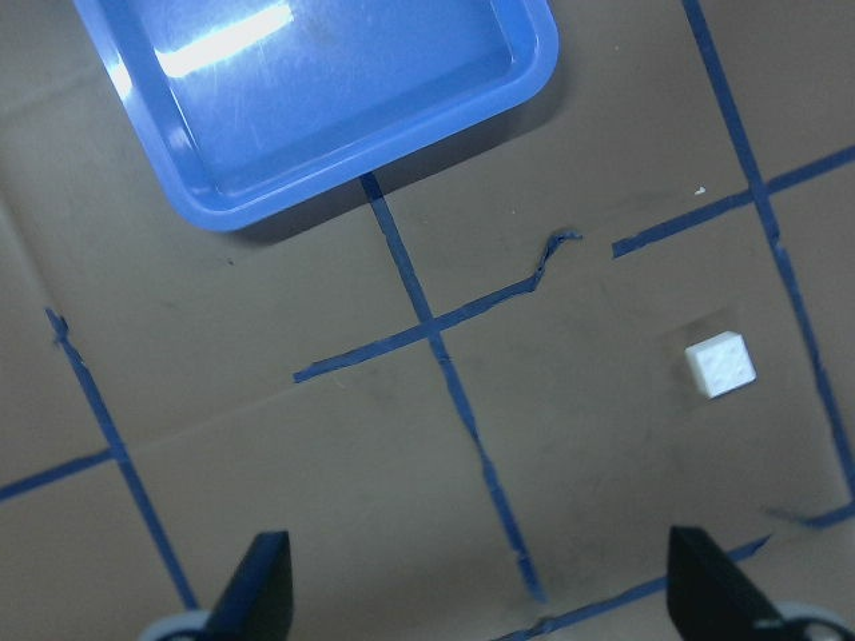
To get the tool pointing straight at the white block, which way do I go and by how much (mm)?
178 right; 3 up
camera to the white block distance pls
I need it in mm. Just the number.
410
